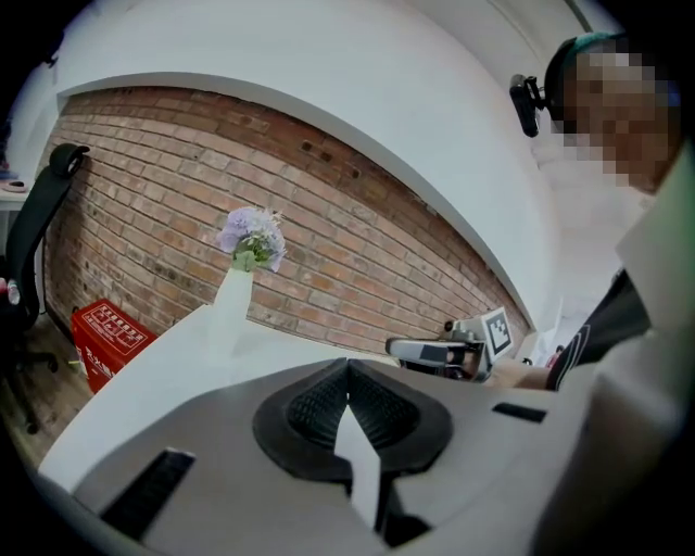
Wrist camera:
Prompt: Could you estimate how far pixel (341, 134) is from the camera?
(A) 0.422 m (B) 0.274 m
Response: A

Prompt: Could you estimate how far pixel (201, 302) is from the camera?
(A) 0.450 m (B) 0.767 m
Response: A

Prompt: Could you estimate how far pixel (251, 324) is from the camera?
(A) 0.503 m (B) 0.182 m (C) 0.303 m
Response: A

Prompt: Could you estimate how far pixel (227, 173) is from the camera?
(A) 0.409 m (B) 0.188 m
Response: A

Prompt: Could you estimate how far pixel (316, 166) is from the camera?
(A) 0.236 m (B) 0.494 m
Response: B

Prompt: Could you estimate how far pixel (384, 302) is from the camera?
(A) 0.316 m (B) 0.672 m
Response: B

